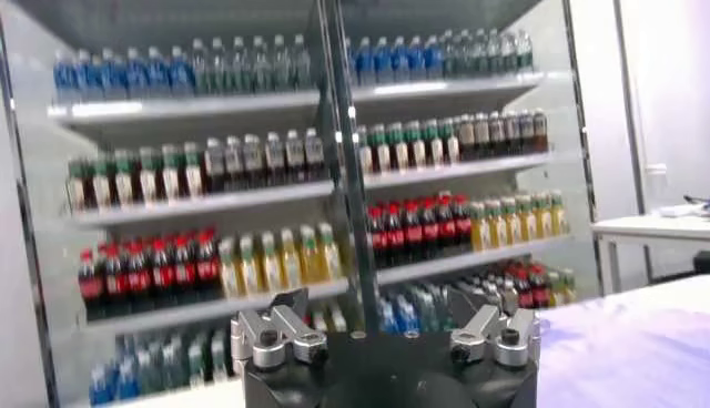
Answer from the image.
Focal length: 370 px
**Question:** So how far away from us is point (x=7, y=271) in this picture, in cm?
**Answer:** 168.8cm

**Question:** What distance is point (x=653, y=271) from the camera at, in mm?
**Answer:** 2410mm

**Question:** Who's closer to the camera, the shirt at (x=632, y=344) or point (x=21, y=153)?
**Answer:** the shirt at (x=632, y=344)

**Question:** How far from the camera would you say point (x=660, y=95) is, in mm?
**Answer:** 2323mm

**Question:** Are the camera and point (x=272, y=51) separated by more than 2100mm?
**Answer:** no

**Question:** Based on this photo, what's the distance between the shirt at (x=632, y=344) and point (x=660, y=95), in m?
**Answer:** 2.679m

